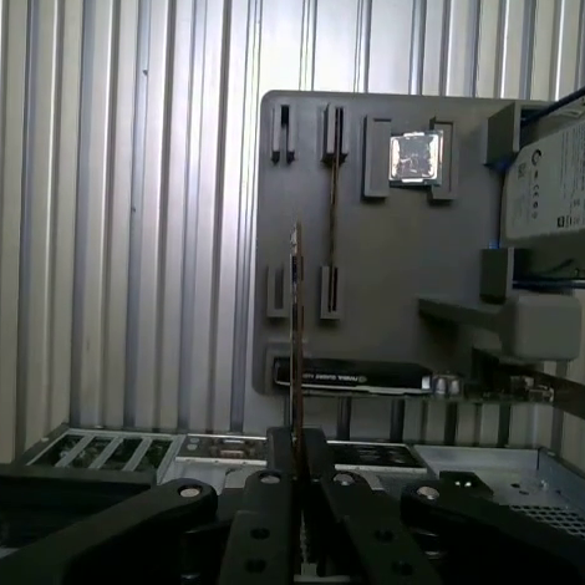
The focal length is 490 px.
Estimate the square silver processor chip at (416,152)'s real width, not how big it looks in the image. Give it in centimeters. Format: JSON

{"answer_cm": 3.4}

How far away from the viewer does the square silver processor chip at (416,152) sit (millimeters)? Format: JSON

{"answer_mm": 334}

